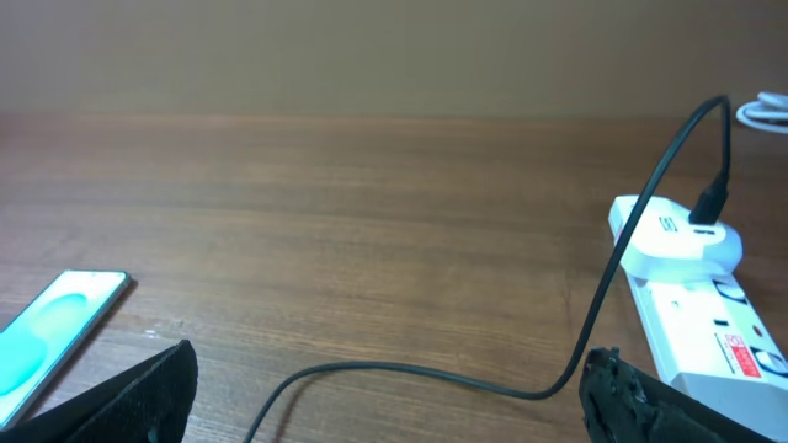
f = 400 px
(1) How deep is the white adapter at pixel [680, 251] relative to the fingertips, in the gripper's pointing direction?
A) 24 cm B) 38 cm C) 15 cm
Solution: C
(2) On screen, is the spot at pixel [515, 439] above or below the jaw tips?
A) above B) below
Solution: B
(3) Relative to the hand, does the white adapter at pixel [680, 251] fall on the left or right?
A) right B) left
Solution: A
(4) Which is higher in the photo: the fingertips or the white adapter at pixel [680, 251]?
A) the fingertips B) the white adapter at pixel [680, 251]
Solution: B
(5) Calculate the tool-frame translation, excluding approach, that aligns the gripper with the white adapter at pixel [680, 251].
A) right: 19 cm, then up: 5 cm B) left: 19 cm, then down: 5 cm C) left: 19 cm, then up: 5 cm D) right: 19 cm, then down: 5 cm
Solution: D
